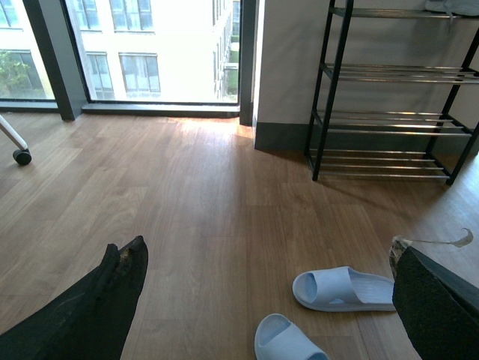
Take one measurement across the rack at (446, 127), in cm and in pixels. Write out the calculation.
True span ≈ 54.9 cm
Edges: (316, 87), (450, 107)
Span in the image = √((450 - 316)² + (107 - 87)²) = 135 px
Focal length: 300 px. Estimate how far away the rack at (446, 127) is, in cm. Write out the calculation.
Depth = focal length × true span / span in the image = 300 × 54.9 / 135 = 122.0 cm
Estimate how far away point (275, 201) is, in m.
0.958
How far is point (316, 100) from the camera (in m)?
1.157
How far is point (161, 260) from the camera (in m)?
0.737
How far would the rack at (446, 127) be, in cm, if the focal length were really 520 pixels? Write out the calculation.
Depth = focal length × true span / span in the image = 520 × 54.9 / 135 = 211.5 cm
